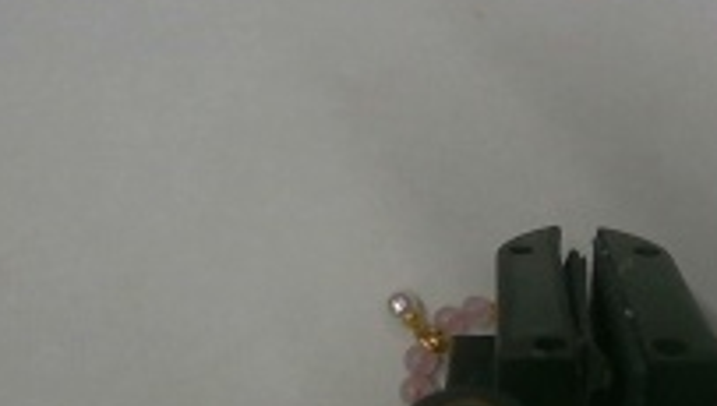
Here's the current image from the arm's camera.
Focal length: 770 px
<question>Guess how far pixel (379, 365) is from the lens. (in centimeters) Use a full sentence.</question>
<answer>The distance from the camera to pixel (379, 365) is 11.4 cm.</answer>
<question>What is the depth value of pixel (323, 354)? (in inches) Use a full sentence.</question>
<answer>The estimated depth of pixel (323, 354) from the camera is 4.6 in.</answer>
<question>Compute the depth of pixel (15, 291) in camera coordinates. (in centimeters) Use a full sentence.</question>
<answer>Along the camera's viewing axis, pixel (15, 291) is 13.4 cm out.</answer>
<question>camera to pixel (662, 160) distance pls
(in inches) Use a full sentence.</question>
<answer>The camera is separated from pixel (662, 160) by 4.7 in.</answer>
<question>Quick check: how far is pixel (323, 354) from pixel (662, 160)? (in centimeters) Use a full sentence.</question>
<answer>The segment joining pixel (323, 354) and pixel (662, 160) has a length of 6.1 cm.</answer>
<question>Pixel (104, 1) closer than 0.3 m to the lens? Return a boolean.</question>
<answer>true</answer>
